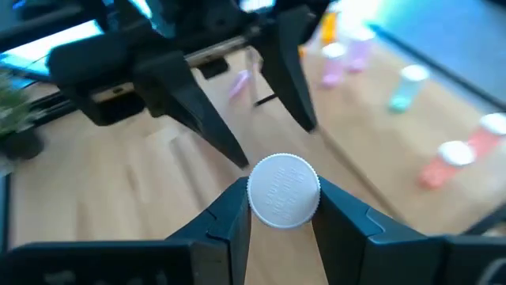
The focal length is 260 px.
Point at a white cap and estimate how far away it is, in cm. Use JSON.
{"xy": [283, 182], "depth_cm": 8.8}
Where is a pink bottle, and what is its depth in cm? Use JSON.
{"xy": [455, 155], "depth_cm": 24.3}
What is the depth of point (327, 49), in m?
0.344
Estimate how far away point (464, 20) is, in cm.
205.3
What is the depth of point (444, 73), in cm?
175.3
